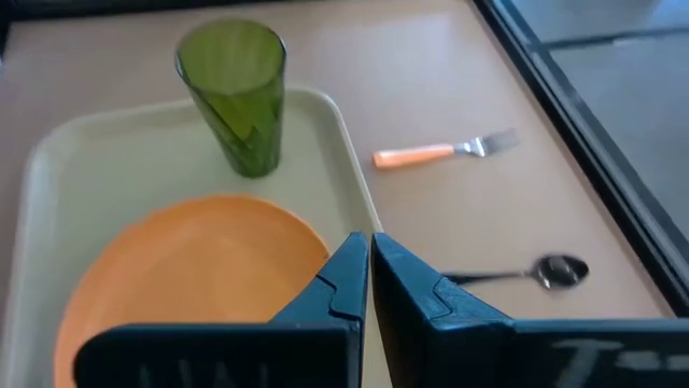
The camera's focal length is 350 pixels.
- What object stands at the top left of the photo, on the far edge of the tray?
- A green cup
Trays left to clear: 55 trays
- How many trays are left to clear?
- There are 55 trays left to clear.
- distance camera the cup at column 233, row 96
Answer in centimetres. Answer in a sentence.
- The depth is 30.9 centimeters.
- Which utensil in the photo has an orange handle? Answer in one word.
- Fork
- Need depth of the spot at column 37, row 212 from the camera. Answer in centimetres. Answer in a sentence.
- The depth is 37.4 centimeters.
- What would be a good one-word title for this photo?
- Tableware
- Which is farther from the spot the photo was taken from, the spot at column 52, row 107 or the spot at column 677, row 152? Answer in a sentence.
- The spot at column 677, row 152 sits farther back.
